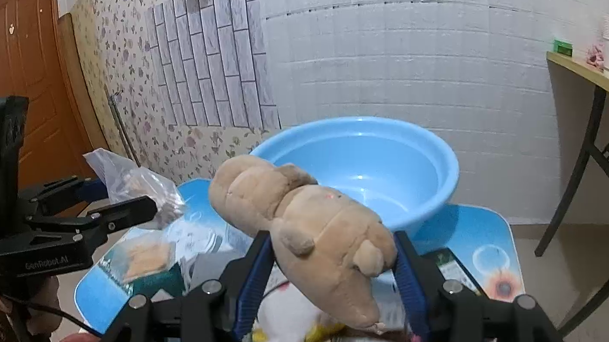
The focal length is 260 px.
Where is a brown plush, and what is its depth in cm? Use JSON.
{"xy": [331, 244], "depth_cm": 9.5}
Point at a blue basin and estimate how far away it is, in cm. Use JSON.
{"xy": [398, 168], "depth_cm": 37.3}
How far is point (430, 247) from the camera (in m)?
0.289
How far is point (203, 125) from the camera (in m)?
1.056
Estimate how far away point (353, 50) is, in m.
0.721
